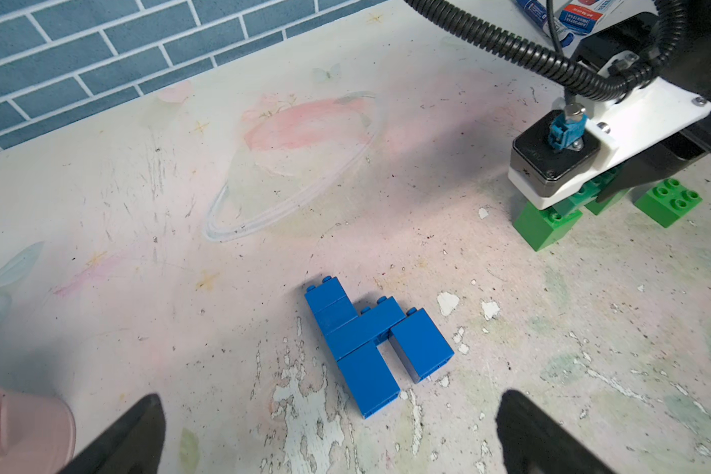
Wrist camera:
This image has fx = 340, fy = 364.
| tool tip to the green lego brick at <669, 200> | 0.38 meters |
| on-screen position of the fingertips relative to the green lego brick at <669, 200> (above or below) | below |
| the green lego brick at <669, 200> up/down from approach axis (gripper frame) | down: 0.05 meters |
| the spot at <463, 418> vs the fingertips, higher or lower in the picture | lower |
